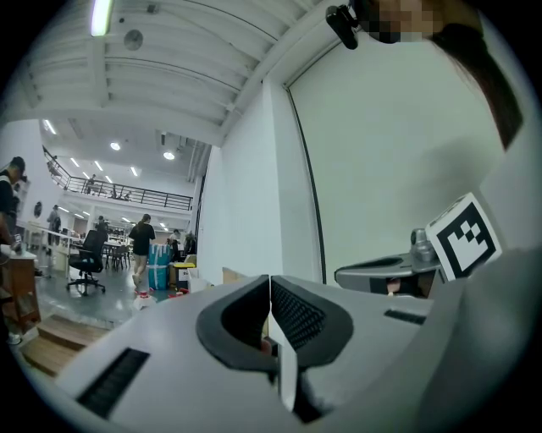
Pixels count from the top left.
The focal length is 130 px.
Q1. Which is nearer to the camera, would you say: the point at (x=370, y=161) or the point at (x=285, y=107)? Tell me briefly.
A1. Looks like the point at (x=370, y=161).

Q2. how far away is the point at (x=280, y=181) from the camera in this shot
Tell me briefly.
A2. 52.4 cm.

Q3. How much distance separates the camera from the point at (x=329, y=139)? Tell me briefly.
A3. Maybe 59.5 cm.

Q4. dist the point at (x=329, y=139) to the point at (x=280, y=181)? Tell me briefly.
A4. The distance is about 39.3 cm.

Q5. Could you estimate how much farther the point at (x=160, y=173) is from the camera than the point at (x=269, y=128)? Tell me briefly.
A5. It's 418.9 cm deeper.

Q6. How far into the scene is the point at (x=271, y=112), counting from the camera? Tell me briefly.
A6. Somewhere near 65.9 cm.

